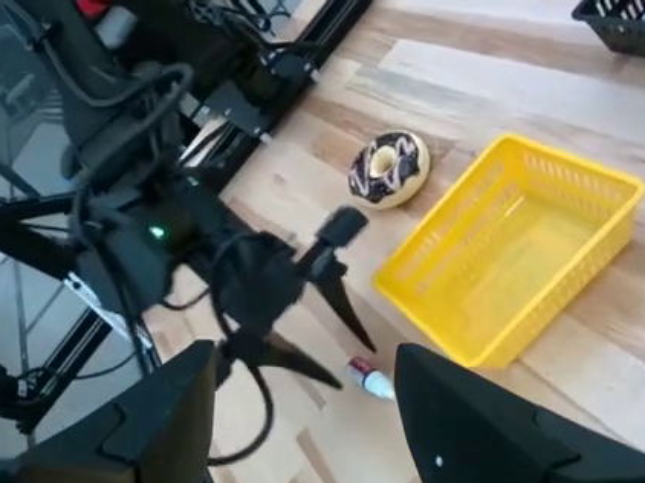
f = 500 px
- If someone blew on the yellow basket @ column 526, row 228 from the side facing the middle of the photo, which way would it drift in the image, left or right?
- right
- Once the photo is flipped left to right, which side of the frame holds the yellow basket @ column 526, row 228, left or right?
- left
